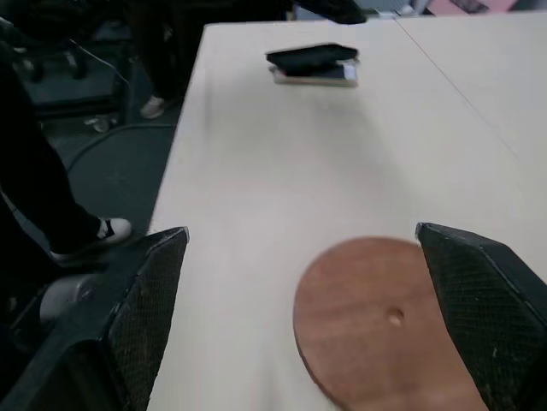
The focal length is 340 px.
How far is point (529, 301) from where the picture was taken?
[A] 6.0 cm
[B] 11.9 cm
[A] 6.0 cm

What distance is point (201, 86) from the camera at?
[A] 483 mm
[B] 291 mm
[A] 483 mm

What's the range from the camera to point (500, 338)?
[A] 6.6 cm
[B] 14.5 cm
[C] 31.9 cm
[A] 6.6 cm

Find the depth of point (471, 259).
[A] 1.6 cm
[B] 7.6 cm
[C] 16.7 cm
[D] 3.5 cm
[B] 7.6 cm

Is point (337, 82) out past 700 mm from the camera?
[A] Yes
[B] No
[B] No

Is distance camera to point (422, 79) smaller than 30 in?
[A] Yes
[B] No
[A] Yes

